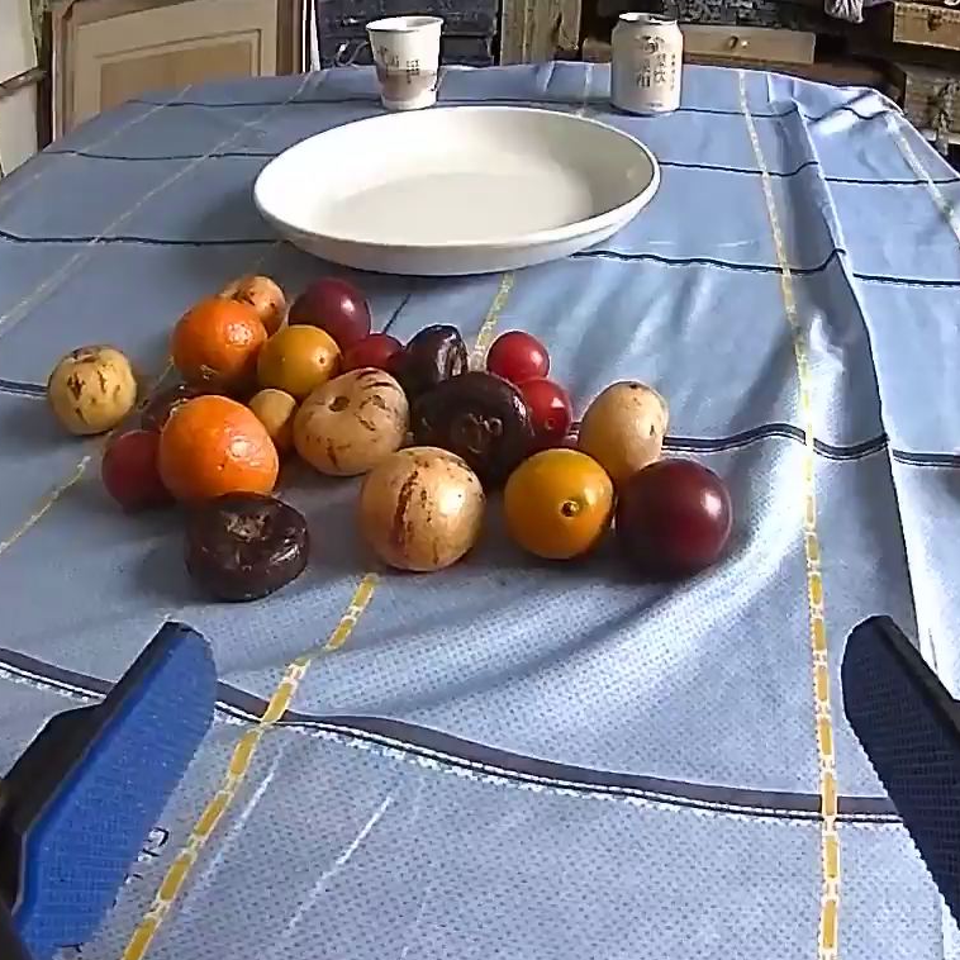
Depth estimate for the yellow fruit at (560, 490), please.
(A) 384 mm
(B) 252 mm
(C) 585 mm
Answer: B
Determine the physical width of the yellow fruit at (560, 490).
(A) 26 mm
(B) 37 mm
Answer: B
From where this photo was taken, how far away is the white can at (644, 38)?
(A) 267 mm
(B) 629 mm
(C) 410 mm
(D) 174 mm
Answer: B
